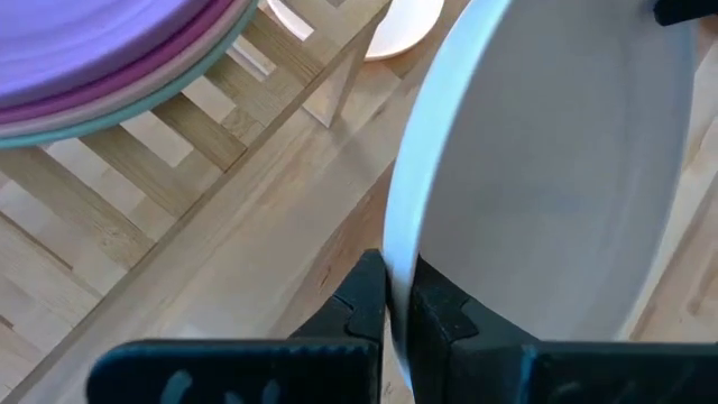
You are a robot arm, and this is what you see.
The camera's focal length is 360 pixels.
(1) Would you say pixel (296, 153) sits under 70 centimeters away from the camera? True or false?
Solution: True
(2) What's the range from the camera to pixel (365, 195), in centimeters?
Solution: 34.3 centimeters
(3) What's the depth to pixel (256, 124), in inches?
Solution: 6.4 inches
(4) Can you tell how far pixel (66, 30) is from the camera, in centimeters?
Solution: 11.2 centimeters
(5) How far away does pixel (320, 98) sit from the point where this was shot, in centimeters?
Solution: 34.2 centimeters
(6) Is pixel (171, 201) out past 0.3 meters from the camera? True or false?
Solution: False
